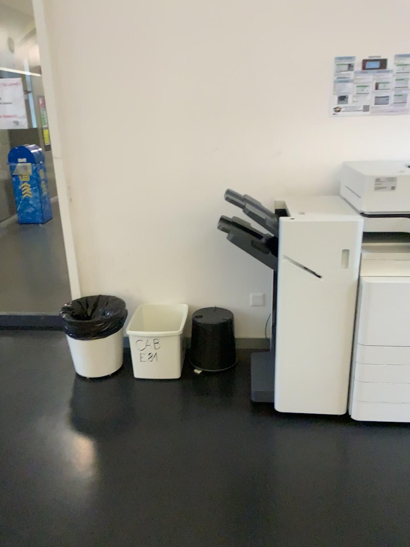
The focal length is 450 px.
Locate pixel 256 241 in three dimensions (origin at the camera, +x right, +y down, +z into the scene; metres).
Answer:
(0.24, -0.12, 2.13)

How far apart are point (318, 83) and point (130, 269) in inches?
59.7

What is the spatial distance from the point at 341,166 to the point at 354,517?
1574 millimetres

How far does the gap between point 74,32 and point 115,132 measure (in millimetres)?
543

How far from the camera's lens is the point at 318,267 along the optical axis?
199 centimetres

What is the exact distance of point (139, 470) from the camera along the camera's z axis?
195cm

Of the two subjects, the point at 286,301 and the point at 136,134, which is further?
the point at 136,134

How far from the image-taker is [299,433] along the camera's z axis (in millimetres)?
2141

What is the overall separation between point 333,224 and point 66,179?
5.18ft

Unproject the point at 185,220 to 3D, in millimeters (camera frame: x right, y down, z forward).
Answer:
(-109, -282, 2709)

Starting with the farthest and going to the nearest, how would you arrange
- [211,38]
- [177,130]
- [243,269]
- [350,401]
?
1. [243,269]
2. [177,130]
3. [211,38]
4. [350,401]

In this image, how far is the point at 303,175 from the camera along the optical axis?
2574 millimetres

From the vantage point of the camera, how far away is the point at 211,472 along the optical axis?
6.32 ft

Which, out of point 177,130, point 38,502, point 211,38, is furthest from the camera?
point 177,130

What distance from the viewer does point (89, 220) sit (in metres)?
2.75

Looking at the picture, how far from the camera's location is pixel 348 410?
2205 millimetres

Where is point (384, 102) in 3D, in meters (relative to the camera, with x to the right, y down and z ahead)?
(0.95, -0.87, 2.41)

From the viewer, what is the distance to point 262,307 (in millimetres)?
2865

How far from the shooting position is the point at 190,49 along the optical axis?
2.39 metres

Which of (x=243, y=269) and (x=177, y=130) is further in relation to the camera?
(x=243, y=269)

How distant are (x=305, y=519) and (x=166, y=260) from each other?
5.25 feet

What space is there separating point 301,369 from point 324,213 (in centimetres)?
74

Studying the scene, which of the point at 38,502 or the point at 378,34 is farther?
the point at 378,34
